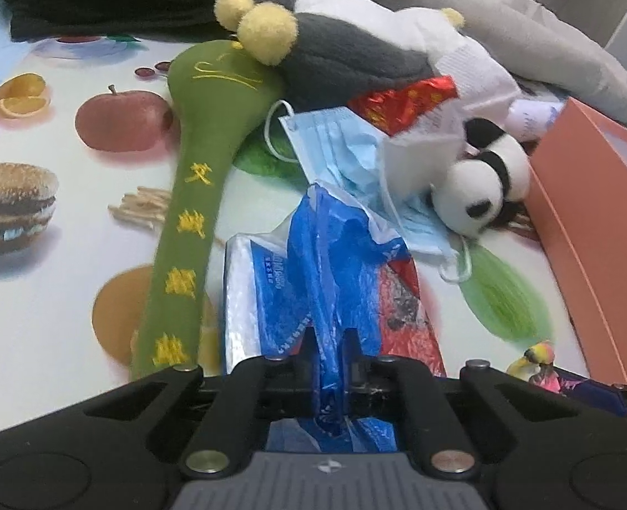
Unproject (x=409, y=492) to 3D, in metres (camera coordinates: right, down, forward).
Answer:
(0.014, 0.035, 0.053)

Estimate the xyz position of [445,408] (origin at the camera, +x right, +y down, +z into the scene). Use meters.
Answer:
(0.026, 0.031, 0.077)

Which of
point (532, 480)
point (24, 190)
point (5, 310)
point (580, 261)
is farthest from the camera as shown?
point (580, 261)

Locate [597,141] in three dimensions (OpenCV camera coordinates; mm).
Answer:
(256, -101, 302)

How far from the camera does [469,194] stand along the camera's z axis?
11.51 inches

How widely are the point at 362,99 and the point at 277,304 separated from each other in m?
0.218

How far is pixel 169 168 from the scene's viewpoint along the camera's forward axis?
0.284 meters

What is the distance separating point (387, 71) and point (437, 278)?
6.77 inches

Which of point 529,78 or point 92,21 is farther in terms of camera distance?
point 529,78

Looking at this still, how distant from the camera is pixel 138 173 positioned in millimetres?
272

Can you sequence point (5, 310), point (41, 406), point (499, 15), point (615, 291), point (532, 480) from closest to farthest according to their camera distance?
point (532, 480)
point (41, 406)
point (5, 310)
point (615, 291)
point (499, 15)

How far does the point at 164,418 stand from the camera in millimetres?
74

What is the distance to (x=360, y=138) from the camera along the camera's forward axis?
0.311m

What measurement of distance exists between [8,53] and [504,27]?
2.296ft

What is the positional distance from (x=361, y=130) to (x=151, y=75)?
0.207 meters

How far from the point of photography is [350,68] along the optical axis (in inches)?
11.76

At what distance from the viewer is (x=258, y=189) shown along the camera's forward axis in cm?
29.7

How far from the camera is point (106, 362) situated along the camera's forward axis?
185mm

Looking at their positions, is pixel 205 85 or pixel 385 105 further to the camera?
pixel 385 105

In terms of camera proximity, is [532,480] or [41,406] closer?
[532,480]

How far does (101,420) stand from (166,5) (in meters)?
0.453

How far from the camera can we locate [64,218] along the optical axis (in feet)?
0.752

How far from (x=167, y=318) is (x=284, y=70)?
0.714ft
